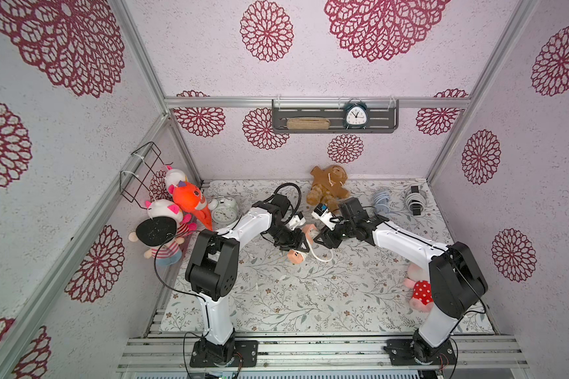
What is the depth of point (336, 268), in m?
0.942
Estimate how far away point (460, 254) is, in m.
0.487
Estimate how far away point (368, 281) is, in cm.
90.6
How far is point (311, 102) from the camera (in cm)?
93.8
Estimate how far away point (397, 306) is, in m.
0.851
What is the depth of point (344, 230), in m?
0.771
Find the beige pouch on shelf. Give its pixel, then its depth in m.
(292, 123), 0.902 m
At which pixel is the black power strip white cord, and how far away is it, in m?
(415, 201), 1.060 m
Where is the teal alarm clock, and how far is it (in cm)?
(355, 116), 91.5 cm
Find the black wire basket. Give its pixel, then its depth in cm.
(137, 182), 76.9 cm
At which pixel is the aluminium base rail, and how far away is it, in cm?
(166, 353), 77.2 cm
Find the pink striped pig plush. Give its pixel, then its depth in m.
(170, 209), 0.854 m
